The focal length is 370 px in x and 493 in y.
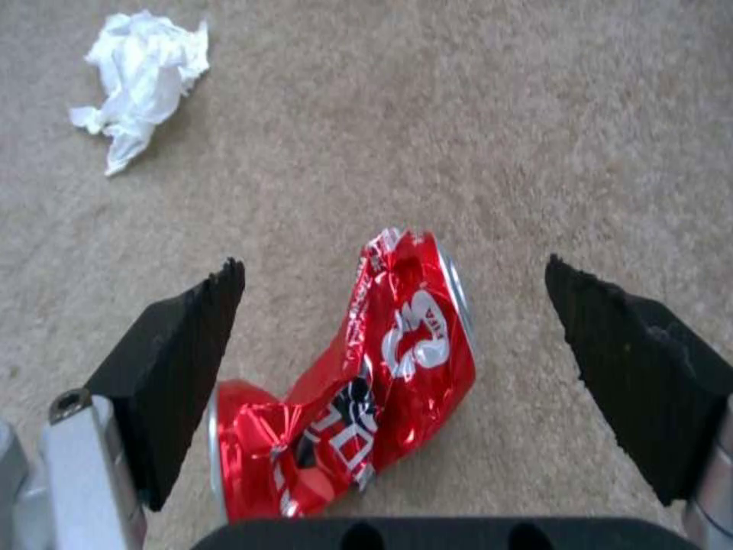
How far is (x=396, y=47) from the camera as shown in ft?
0.910

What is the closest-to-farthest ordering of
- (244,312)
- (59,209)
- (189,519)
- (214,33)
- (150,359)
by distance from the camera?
(150,359)
(189,519)
(244,312)
(59,209)
(214,33)

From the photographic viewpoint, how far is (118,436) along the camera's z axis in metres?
0.068

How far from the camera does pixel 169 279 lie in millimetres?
225

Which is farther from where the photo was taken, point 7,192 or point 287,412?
point 7,192

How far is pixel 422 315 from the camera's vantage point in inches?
6.36

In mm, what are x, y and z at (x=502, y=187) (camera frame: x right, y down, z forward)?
(83, -41, 231)

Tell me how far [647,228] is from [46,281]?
1.189 feet

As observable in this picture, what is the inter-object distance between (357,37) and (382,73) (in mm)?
35

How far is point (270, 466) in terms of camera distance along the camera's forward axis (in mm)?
128

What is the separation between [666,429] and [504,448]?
0.359 ft

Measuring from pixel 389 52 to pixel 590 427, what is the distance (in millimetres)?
224

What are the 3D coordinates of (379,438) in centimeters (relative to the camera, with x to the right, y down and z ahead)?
(0.5, 5.5, 17.0)

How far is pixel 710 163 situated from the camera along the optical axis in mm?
228

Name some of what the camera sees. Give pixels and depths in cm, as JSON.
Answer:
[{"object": "crushed red can", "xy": [366, 382], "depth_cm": 16.4}]

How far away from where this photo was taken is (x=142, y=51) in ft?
0.792

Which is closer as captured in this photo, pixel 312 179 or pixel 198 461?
pixel 198 461

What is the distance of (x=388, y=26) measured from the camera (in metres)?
0.285
